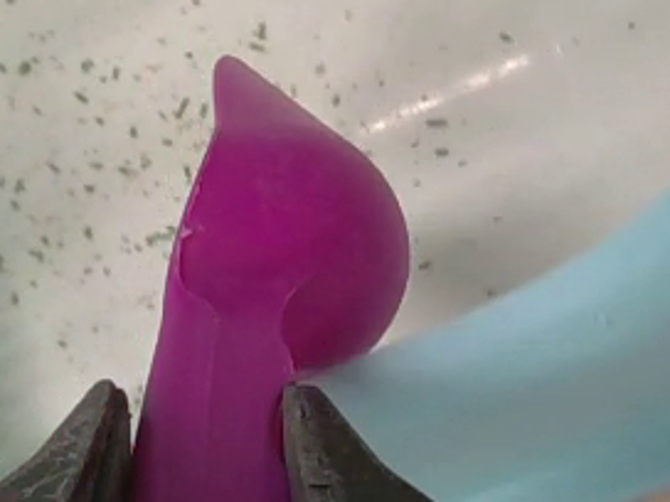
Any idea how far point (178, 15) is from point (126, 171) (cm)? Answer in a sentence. It's about 6.8 centimetres.
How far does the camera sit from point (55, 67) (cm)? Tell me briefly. Looks like 42.5 centimetres.
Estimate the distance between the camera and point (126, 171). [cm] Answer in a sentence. Its depth is about 40.0 centimetres.
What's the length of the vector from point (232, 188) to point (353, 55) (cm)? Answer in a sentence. That's roughly 19.6 centimetres.
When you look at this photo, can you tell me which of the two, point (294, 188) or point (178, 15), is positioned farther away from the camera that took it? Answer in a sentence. It would be point (178, 15).
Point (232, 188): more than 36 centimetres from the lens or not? no
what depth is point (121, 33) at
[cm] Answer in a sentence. I'd say 41.2 centimetres.
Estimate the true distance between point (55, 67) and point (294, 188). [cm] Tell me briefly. Roughly 27.6 centimetres.
